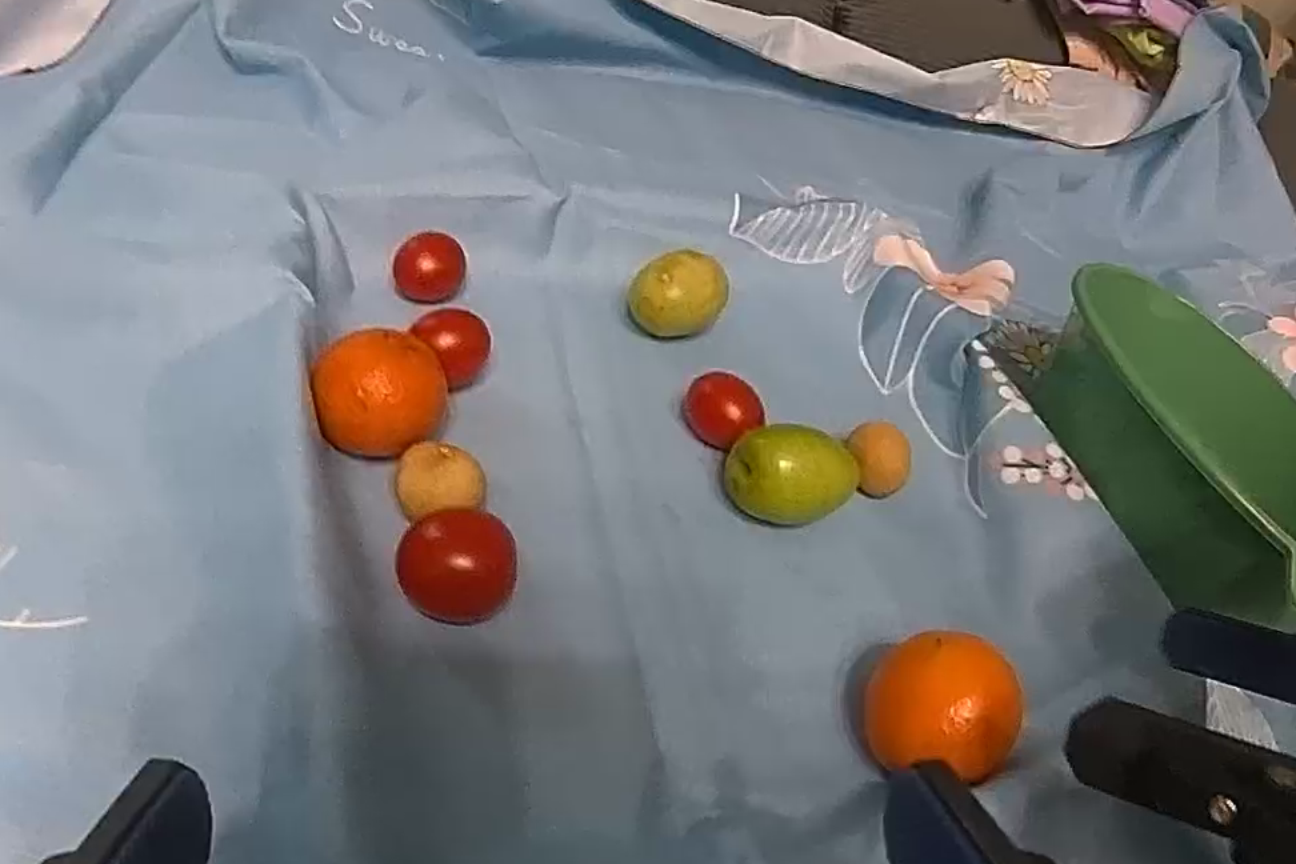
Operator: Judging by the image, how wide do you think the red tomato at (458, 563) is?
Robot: 3.1 cm
